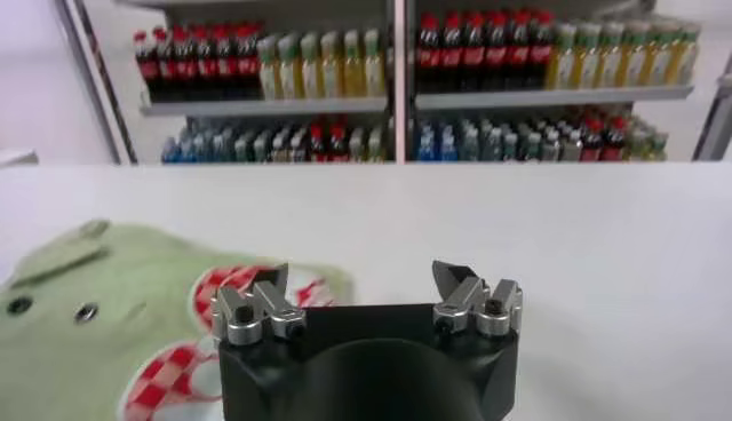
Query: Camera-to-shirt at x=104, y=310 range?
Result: ~29.1 cm
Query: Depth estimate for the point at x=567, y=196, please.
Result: ~42.8 cm
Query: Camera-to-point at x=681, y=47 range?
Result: ~116.8 cm
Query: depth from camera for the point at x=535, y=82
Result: ~126.6 cm
